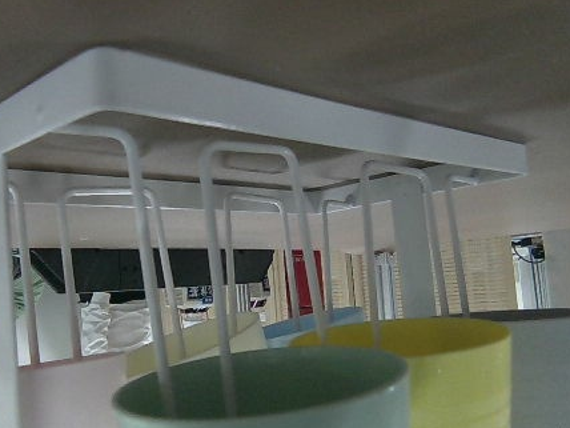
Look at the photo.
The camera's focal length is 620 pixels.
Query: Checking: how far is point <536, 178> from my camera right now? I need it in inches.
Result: The depth is 16.1 in.
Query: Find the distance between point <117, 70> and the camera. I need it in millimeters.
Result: It's about 139 mm away.
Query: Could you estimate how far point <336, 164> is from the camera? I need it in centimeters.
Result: The camera is 30.3 cm from point <336, 164>.
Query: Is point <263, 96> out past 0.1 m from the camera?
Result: yes
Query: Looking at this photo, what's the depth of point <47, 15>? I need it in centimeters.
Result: 12.2 cm, roughly.
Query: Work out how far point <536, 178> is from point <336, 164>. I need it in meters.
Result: Close to 0.171 m.
